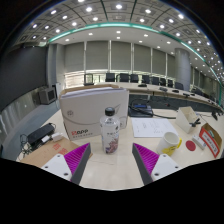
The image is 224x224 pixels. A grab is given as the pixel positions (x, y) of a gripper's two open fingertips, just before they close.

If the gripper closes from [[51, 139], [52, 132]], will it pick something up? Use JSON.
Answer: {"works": false, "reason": "finger_hits_object"}

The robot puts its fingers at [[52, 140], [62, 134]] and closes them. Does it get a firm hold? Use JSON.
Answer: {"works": true}

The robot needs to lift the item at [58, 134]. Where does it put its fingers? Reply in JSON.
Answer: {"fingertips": [[51, 142], [64, 134]]}

